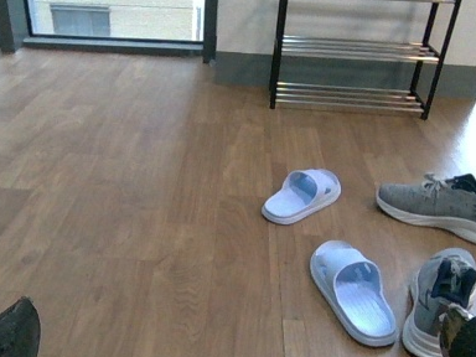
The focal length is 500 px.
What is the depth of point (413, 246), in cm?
95.5
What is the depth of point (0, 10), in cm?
200.9
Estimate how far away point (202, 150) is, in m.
1.32
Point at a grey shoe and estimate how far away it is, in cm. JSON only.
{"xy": [455, 205], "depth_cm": 97.6}
